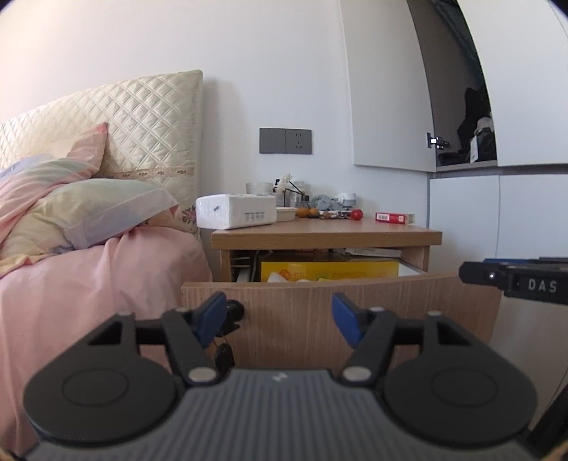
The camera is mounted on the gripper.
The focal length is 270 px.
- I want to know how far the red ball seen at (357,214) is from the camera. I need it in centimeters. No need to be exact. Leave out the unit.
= 64
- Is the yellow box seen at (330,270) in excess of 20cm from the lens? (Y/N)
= Y
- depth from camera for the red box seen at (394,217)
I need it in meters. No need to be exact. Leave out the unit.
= 0.56
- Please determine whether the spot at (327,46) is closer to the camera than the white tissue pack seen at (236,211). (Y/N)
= N
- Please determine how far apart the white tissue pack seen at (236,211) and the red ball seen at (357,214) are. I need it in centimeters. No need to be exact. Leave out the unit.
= 34
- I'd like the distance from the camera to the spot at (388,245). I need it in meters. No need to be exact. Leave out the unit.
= 0.41
